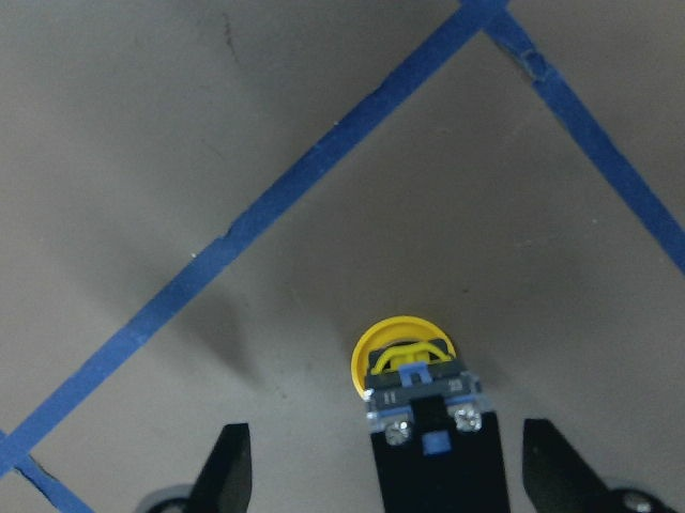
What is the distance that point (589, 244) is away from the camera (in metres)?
0.178

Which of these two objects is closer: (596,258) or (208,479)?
(208,479)

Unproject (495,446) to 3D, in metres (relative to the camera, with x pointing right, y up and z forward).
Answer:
(0.039, -0.051, 0.134)

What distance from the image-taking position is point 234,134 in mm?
170

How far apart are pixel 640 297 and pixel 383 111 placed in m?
0.115

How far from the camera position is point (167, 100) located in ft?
0.549

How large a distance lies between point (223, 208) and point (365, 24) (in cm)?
7.8

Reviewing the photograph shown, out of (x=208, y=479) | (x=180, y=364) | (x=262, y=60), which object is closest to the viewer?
(x=208, y=479)

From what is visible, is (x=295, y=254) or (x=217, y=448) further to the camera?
(x=295, y=254)

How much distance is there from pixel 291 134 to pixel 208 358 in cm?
8.8

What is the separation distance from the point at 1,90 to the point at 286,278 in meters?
0.113

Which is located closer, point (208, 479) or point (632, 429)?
point (208, 479)

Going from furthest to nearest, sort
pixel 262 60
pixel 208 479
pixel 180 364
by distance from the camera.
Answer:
pixel 180 364
pixel 262 60
pixel 208 479

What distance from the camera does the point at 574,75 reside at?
0.547 ft

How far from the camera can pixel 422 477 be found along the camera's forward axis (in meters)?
0.134

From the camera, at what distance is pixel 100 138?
170 mm

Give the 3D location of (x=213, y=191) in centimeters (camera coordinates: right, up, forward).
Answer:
(-4.8, 2.2, 17.4)

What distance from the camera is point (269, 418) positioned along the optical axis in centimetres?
19.2

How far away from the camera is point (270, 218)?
175 mm

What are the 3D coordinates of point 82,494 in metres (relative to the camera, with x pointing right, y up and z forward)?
(-0.106, -0.095, 0.197)

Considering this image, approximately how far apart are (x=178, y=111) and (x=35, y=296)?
0.279 ft

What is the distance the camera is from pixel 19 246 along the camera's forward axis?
0.579 ft

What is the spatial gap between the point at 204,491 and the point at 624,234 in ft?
0.517
